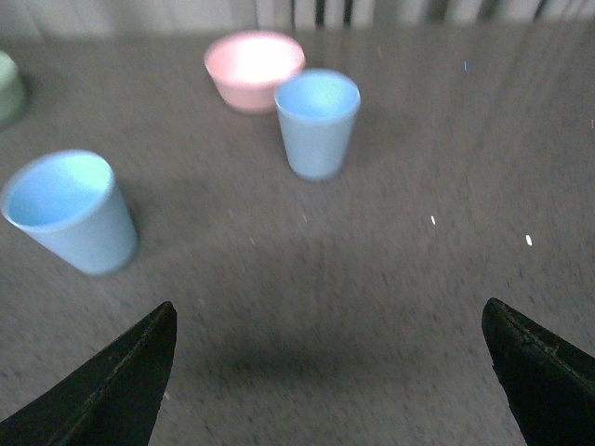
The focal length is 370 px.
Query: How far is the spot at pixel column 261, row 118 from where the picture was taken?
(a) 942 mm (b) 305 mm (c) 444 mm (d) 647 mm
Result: c
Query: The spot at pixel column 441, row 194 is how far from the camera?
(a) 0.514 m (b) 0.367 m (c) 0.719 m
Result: b
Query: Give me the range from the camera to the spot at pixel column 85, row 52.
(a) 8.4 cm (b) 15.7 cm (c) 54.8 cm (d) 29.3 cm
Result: c
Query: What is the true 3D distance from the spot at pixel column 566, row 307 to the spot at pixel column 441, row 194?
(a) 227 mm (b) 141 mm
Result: b
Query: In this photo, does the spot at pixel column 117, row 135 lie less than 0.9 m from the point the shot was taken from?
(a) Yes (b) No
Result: a
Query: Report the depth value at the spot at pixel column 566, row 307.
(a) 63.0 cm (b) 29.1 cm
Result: b
